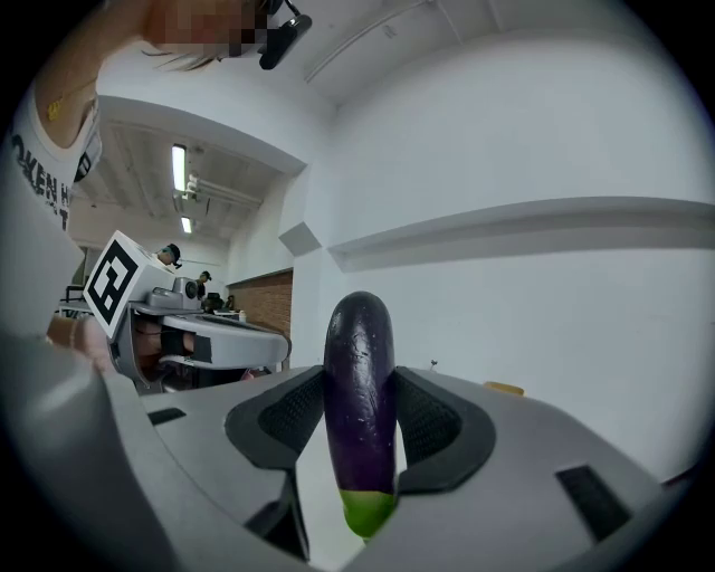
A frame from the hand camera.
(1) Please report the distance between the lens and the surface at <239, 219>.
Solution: about 159.2 in
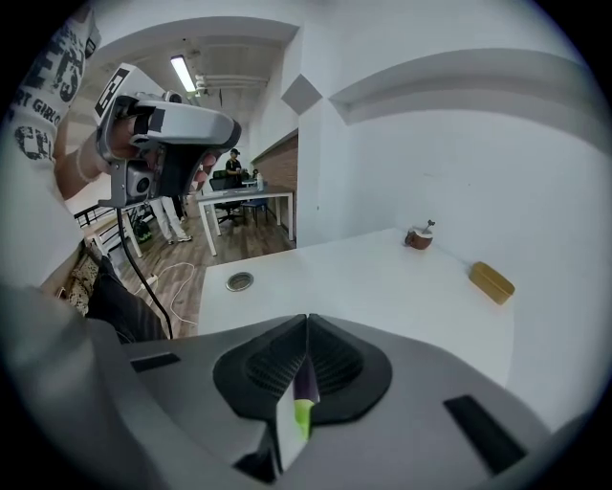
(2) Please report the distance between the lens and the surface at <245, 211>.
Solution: about 150.8 in
